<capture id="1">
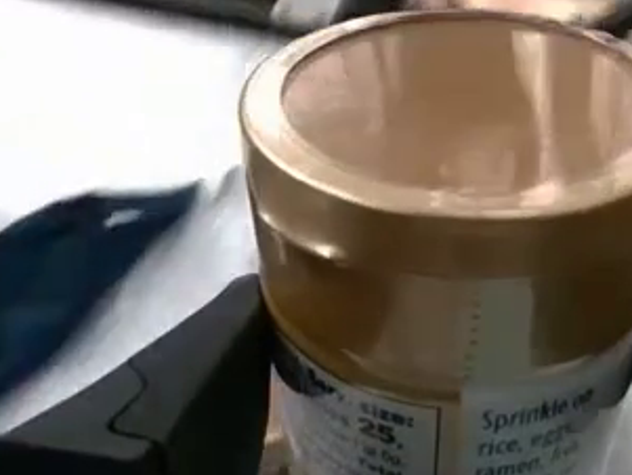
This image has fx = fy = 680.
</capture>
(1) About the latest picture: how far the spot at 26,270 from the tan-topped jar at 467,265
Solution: Approximately 35.4 cm.
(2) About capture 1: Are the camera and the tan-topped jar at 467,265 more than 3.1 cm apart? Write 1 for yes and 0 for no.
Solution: 1
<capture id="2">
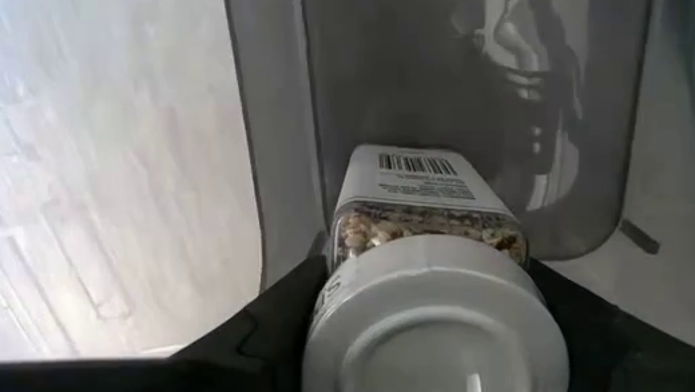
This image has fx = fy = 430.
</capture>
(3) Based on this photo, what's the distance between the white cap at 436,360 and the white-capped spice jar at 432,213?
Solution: Approximately 2.9 cm.
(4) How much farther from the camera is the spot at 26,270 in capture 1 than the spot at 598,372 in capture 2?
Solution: 31.8 cm.
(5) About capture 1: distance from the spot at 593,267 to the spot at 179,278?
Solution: Approximately 34.8 cm.
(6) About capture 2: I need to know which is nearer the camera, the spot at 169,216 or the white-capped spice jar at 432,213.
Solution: The white-capped spice jar at 432,213.
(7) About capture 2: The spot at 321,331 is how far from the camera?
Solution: Approximately 6.6 cm.
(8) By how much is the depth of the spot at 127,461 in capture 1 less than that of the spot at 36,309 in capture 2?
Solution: 15.7 cm.
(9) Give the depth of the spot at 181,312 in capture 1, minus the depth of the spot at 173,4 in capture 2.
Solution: 22.7 cm.
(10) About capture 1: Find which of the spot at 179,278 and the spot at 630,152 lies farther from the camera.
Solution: The spot at 179,278.
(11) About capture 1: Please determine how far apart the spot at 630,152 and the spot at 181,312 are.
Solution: Approximately 33.7 cm.
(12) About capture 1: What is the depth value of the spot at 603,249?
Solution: Approximately 6.7 cm.
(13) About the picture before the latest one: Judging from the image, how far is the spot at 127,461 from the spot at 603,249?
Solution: Approximately 4.9 cm.
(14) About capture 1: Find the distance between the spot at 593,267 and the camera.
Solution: Approximately 6.8 cm.
